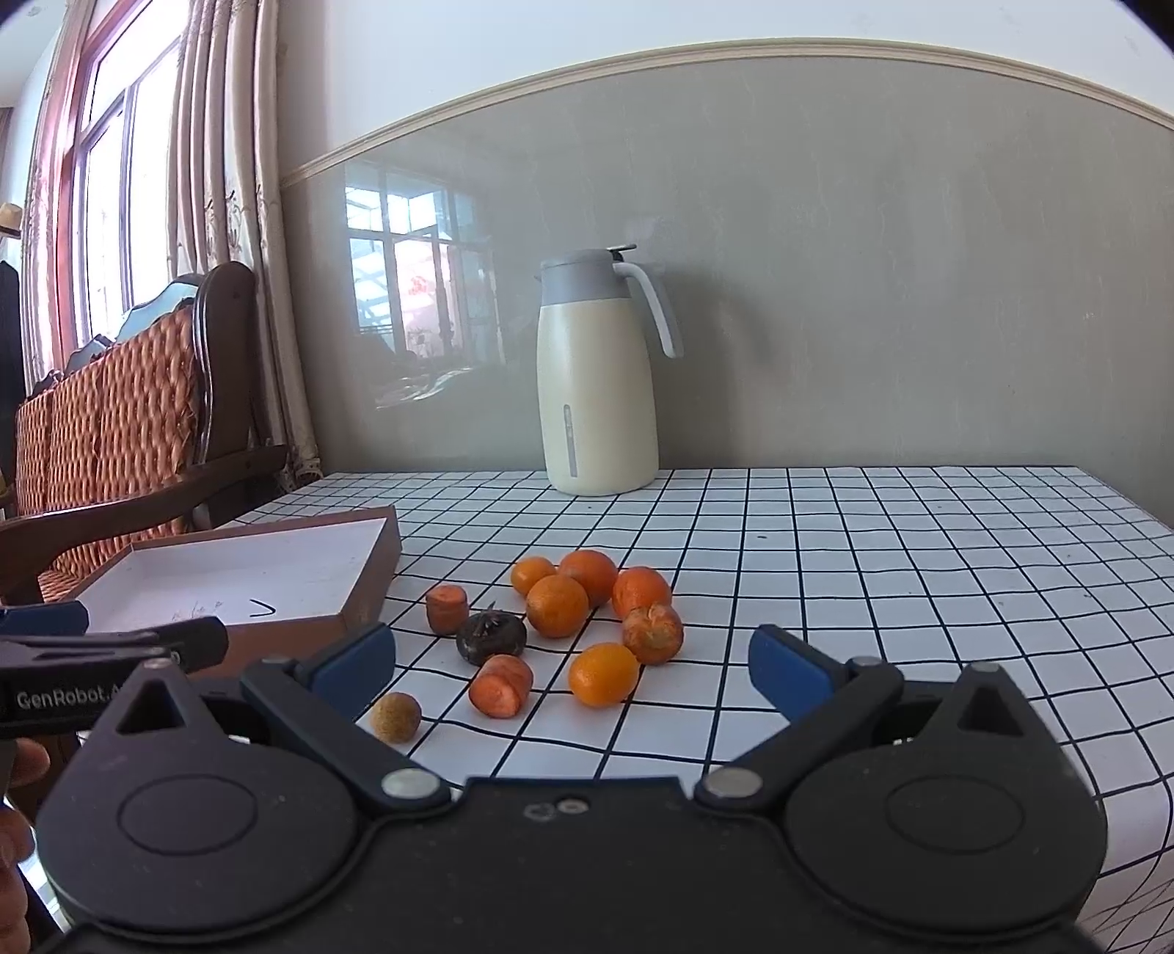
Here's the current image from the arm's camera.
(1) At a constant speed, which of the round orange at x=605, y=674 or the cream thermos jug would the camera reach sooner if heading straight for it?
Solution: The round orange
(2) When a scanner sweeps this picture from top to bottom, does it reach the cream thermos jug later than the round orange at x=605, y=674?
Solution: No
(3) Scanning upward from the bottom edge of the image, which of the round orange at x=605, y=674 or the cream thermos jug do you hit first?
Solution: The round orange
